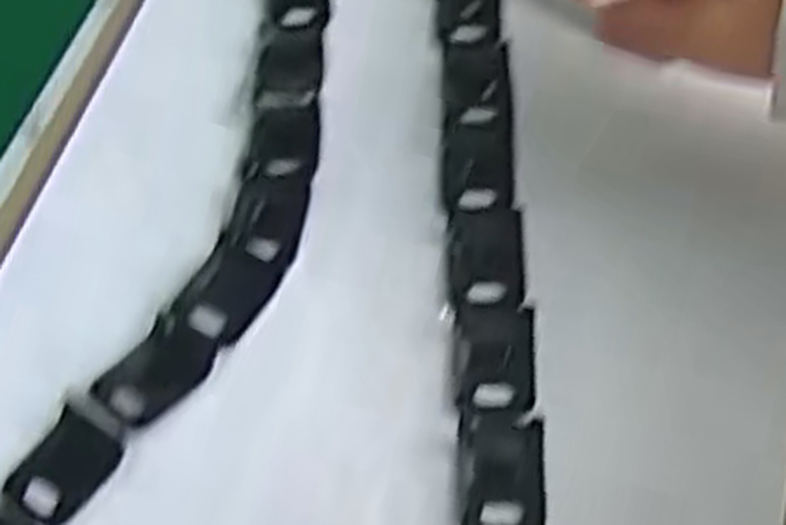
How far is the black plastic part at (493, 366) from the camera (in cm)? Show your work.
Edges: (497, 306), (497, 412)
True span ≈ 3.7 cm
Span in the image = 412 - 306 = 106 px
Focal length ≈ 1120 px
Distance from the camera = focal length · true span / span in the image = 1120 · 3.7 / 106 = 39.1 cm
